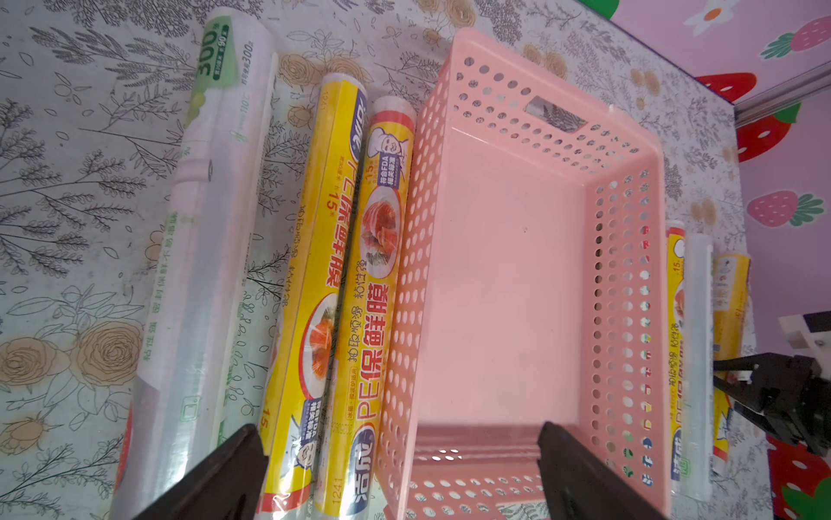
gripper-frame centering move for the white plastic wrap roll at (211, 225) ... left: 12 cm; up: 3 cm
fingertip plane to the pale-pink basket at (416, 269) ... 12 cm
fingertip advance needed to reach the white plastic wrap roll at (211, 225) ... 11 cm
